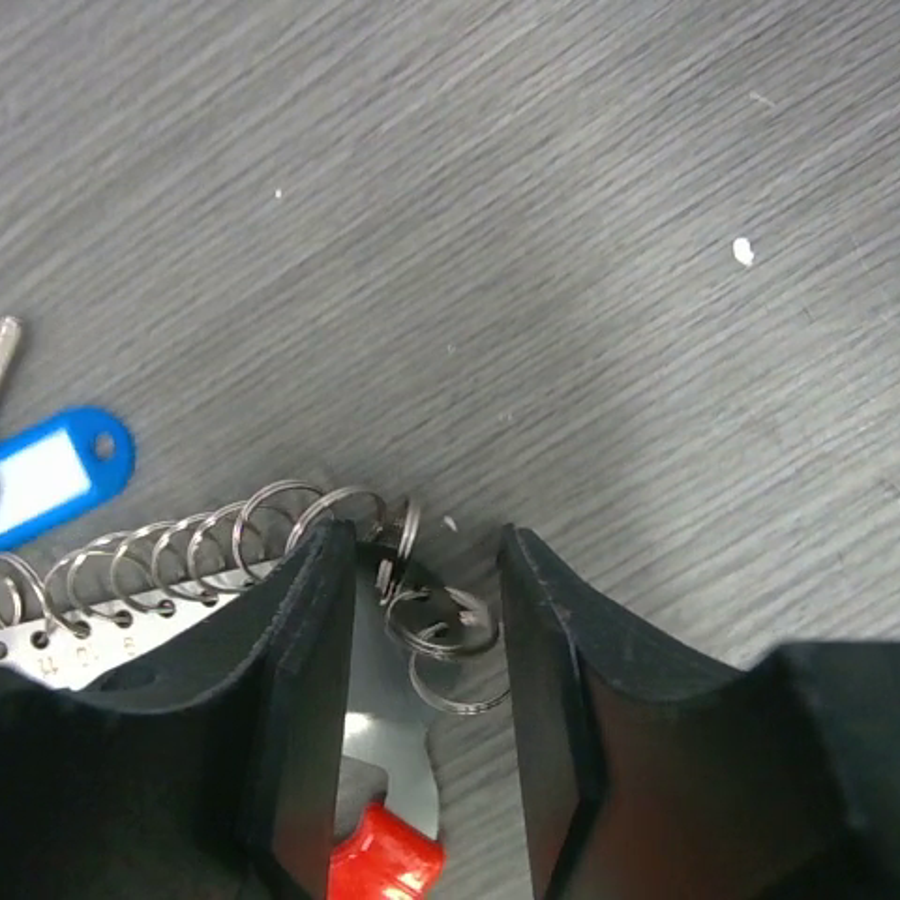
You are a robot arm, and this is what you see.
[request] Swinging the camera right or left would put the blue tag near [70, 464] farther from the centre of view. Which is it?
[1] right
[2] left
[reply] 1
[request] To crop away whatever lies beyond the blue tag near [70, 464], on the side opposite the red tag near [387, 861], which edge of the image would you trim, left or right?
[1] right
[2] left
[reply] 2
